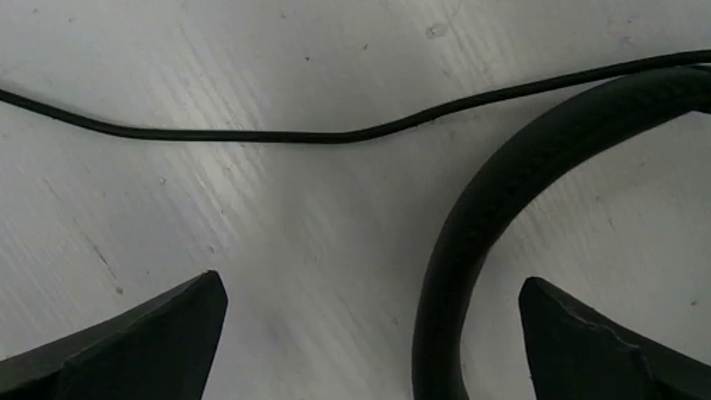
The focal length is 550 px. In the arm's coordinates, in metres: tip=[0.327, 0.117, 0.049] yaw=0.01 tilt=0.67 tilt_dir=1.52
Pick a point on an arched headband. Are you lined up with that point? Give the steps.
Arched headband: at (461, 251)
Going straight down, the gripper lands at: (370, 256)
Error right in the image ≈ 0.024 m
Error up in the image ≈ 0.012 m
Image right, in the arm's axes = (cos(yaw), sin(yaw)) = (cos(0.01), sin(0.01)) = (1.000, 0.010)
Image up, in the arm's axes = (-sin(yaw), cos(yaw)) = (-0.010, 1.000)
Move = error right * image right + error up * image up = 0.024 * (1.000, 0.010) + 0.012 * (-0.010, 1.000) = (0.024, 0.012) m
New position = tip + move = (0.327, 0.117) + (0.024, 0.012) = (0.351, 0.129) m
Distance to move = sqrt(0.024^2 + 0.012^2) = 0.027 m
Lined up (within 0.02 m)? 0.027 >= 0.02, so no
